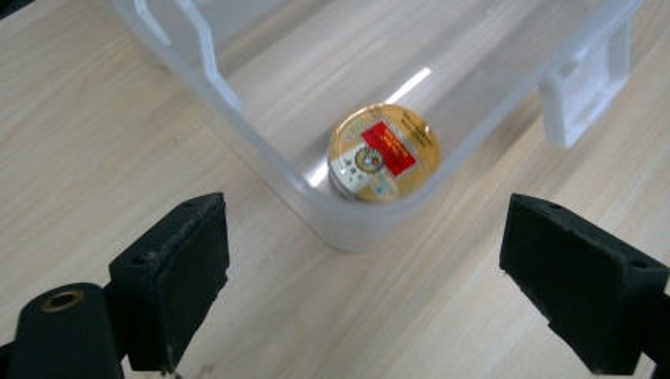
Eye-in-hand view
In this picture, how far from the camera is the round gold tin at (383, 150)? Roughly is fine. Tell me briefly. I'd say 21 cm.
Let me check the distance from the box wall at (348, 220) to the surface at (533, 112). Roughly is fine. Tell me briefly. I'd say 16 cm.
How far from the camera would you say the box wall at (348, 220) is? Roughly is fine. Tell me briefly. The camera is 23 cm from the box wall at (348, 220).
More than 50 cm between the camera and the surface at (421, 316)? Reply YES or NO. NO
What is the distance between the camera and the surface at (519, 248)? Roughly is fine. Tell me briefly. I'd estimate 9 cm.
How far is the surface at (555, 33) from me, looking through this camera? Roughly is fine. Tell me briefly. Roughly 28 cm from the viewpoint.
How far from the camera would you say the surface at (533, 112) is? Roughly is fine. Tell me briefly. 25 cm from the camera.
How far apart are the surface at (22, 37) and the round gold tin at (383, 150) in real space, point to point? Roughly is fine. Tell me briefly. My estimate is 31 cm.
